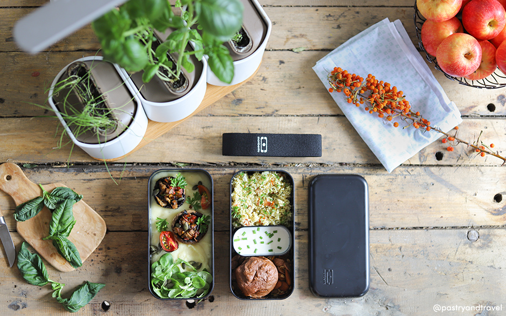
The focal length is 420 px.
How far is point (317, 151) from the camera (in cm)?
61.9
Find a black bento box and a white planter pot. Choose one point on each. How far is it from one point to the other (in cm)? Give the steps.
Black bento box: pixel (284, 257), depth ≈ 60.4 cm
White planter pot: pixel (119, 140), depth ≈ 53.9 cm
Gap across the image ≈ 27.1 cm
Depth gap = 60.4 - 53.9 = 6.5 cm
Straight-line distance = sqrt(gap across the image^2 + depth gap^2) = sqrt(27.1^2 + 6.5^2) = 27.9 cm
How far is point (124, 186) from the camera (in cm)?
61.9
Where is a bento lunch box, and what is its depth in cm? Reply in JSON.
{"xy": [262, 237], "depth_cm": 59.6}
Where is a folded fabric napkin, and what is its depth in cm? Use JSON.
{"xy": [400, 73], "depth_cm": 63.1}
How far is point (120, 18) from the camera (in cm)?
38.6
